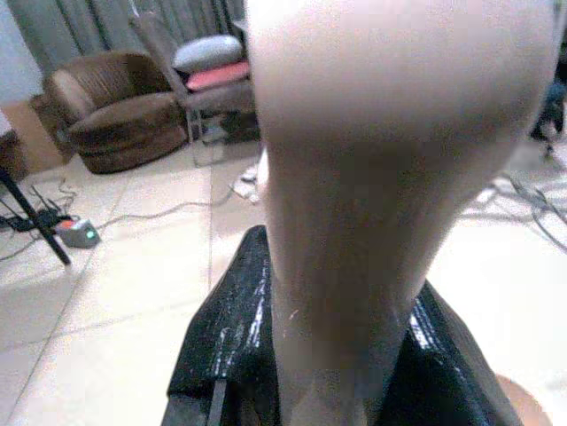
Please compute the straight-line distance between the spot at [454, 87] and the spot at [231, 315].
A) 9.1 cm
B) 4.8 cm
B
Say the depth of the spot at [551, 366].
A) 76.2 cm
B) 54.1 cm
A
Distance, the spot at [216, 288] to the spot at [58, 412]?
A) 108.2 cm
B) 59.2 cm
A
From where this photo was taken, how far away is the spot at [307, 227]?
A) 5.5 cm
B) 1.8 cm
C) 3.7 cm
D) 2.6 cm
A
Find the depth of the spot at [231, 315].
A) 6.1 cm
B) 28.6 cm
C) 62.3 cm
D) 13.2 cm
A
